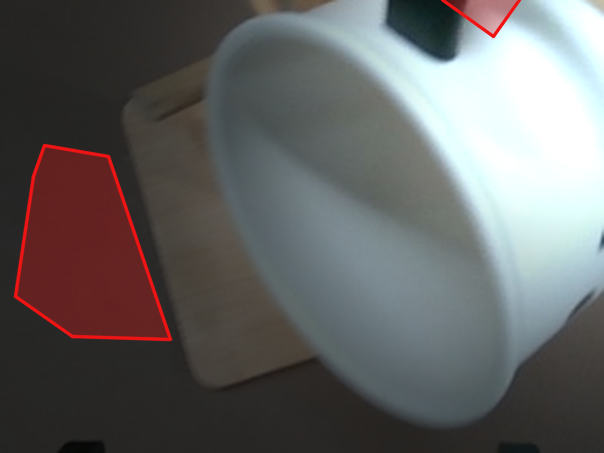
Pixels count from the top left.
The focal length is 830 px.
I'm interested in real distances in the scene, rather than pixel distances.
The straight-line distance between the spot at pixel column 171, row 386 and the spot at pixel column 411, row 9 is 319mm.
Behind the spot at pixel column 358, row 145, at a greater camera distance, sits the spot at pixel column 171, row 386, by 216mm.
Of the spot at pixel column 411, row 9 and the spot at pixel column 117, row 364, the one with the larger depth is the spot at pixel column 117, row 364.
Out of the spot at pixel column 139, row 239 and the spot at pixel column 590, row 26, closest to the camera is the spot at pixel column 590, row 26.
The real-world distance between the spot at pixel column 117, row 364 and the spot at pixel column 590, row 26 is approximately 328mm.
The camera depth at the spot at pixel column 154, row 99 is 227mm.
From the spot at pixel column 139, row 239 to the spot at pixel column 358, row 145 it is 254mm.
